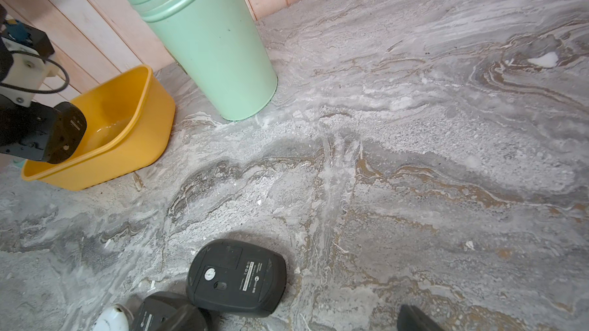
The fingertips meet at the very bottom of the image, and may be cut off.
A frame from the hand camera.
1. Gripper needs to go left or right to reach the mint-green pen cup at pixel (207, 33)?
Looks like left.
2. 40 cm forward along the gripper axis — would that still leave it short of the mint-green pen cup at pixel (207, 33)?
no
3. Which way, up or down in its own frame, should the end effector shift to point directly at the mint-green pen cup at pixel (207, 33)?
Shift up.
